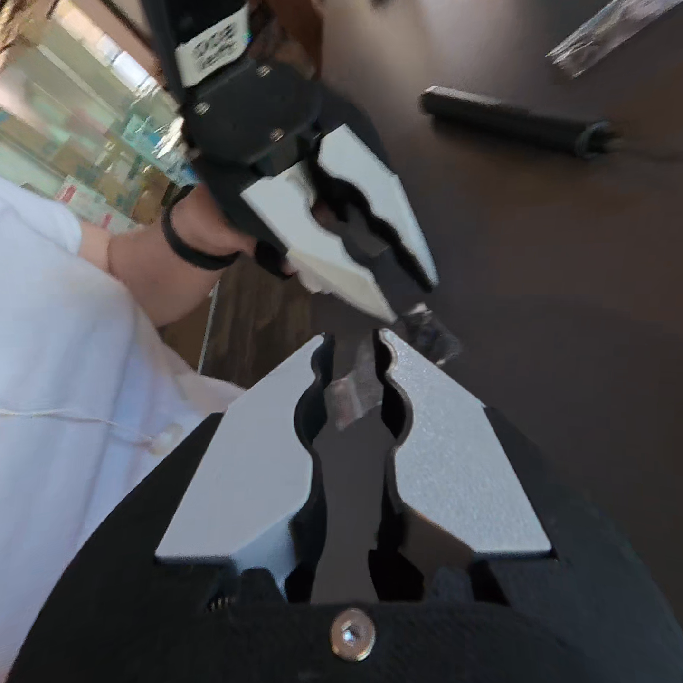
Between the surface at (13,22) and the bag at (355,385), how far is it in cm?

509.8

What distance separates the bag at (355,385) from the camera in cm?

21.3

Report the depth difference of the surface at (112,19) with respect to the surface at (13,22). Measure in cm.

166.2

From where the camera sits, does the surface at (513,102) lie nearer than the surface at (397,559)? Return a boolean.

false

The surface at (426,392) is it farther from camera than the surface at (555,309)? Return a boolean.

false

